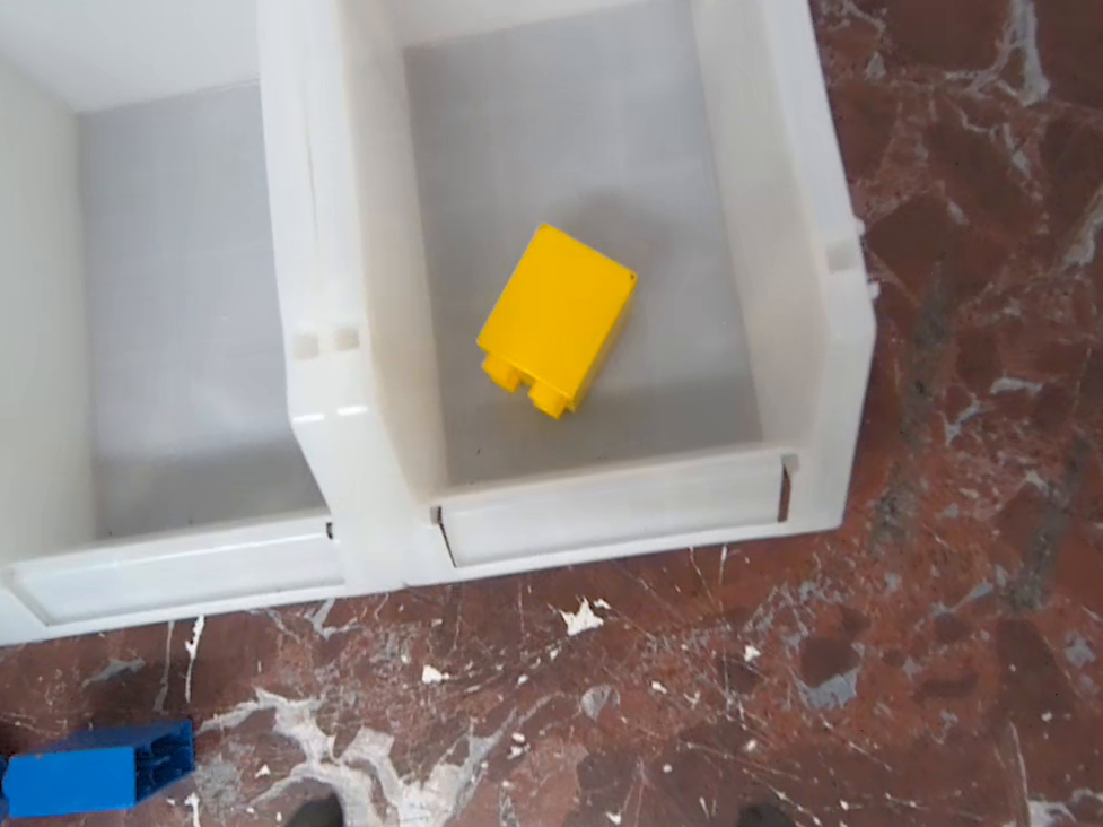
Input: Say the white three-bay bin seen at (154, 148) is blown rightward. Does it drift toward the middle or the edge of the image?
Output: the middle
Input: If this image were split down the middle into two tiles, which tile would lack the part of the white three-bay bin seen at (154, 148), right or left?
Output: right
